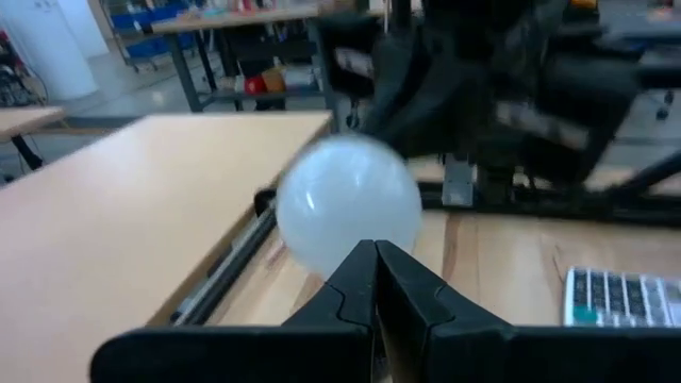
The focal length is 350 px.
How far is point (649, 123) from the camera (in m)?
2.218
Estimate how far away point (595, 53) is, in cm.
17.2
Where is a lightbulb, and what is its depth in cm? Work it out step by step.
Position in the image: (348, 197)
Edges: (277, 224), (414, 180)
Size in pixels = sqrt((414 - 277)**2 + (224 - 180)**2) = 144 px
Physical size ~ 5.4 cm
Depth = focal length * physical size / size in pixels = 350 * 5.4 / 144 = 13.1 cm
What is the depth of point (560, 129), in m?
0.192
